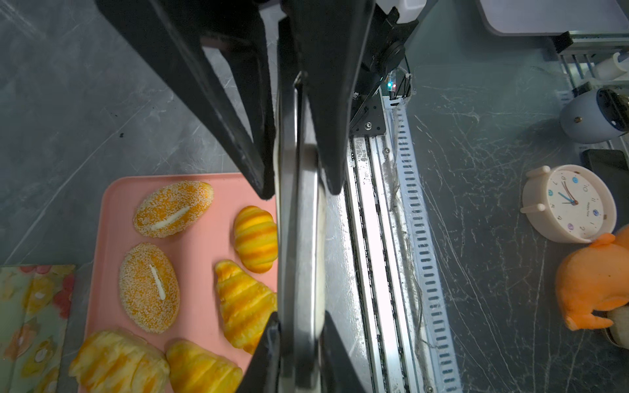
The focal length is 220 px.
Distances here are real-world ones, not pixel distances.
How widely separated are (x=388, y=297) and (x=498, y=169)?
1.021ft

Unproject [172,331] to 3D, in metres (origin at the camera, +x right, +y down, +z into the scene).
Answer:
(-0.182, 0.176, 0.310)

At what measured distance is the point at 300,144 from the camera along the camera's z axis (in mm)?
86

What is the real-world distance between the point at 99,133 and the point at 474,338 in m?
0.68

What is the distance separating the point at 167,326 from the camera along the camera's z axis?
0.29 meters

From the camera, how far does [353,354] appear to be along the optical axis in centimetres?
32.9

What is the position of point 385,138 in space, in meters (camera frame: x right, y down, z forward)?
(0.154, -0.104, 0.405)

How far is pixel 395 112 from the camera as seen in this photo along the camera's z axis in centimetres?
41.2

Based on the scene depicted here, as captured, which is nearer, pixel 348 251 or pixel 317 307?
pixel 317 307

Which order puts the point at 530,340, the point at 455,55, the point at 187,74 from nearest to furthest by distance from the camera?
the point at 187,74, the point at 530,340, the point at 455,55

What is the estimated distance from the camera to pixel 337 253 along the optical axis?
0.36 meters

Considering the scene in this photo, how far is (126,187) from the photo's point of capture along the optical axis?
0.34m

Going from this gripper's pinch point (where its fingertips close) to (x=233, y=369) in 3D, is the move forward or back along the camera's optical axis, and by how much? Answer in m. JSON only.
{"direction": "forward", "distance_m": 0.193}

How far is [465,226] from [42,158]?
0.71 metres

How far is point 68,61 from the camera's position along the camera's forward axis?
0.38 metres

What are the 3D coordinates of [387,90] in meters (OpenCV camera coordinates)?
(0.164, -0.193, 0.420)

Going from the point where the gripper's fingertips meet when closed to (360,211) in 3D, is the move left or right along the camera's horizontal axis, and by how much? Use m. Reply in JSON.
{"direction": "right", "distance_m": 0.102}

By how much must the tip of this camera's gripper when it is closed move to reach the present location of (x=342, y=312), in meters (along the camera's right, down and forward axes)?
(0.065, 0.114, 0.247)

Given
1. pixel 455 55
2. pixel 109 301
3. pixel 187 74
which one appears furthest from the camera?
pixel 455 55

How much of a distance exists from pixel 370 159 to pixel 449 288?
0.24 meters

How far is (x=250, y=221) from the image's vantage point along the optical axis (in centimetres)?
31.2

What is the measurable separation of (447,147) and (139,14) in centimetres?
47.7

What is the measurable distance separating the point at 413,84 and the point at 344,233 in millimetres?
315

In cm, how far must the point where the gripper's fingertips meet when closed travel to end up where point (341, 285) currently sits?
27.4

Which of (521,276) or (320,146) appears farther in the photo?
(521,276)

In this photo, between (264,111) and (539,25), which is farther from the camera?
(539,25)

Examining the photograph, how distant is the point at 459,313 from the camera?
0.35m
